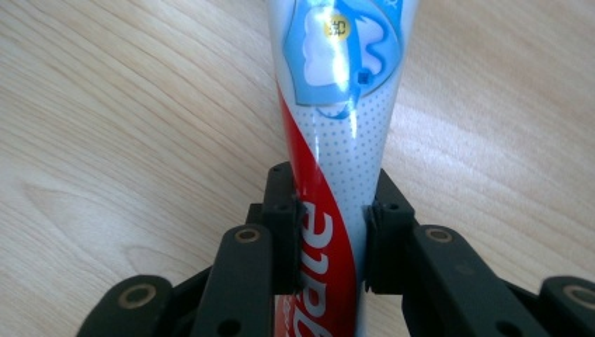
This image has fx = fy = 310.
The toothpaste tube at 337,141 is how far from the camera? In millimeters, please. About 72 millimeters.
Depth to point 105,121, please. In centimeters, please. About 14.2 centimeters.
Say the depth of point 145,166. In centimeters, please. About 14.3 centimeters.
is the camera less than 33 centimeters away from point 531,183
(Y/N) Y.
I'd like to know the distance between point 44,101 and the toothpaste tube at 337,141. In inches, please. About 5.9 inches.
